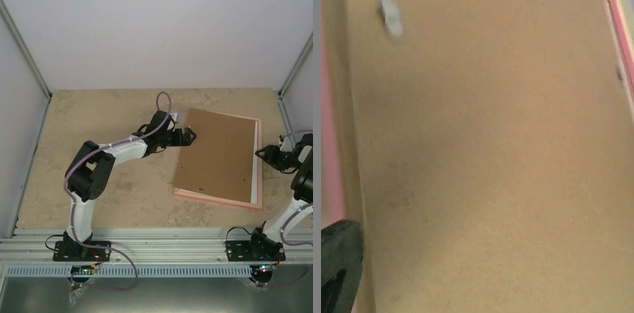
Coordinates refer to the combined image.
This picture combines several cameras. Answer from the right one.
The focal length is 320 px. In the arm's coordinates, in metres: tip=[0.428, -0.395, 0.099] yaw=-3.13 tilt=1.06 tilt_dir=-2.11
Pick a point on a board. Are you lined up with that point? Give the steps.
Board: pixel (485, 133)
Where the gripper would land if it went straight down: (396, 244)
Gap right in the image ≈ 0.051 m
Gap up in the image ≈ 0.067 m
Image right, in the arm's axes = (cos(yaw), sin(yaw)) = (cos(-3.13), sin(-3.13)) = (-1.000, -0.012)
Image up, in the arm's axes = (-sin(yaw), cos(yaw)) = (0.012, -1.000)
Move = gap right · image right + gap up · image up = 0.051 · (-1.000, -0.012) + 0.067 · (0.012, -1.000) = (-0.050, -0.068) m
Goal = tip + move = (0.428, -0.395) + (-0.050, -0.068) = (0.378, -0.463) m
Length of the move = √((-0.050)² + (-0.068)²) = 0.084 m
Lined up (within 0.02 m)? 0.084 ≥ 0.02, so no
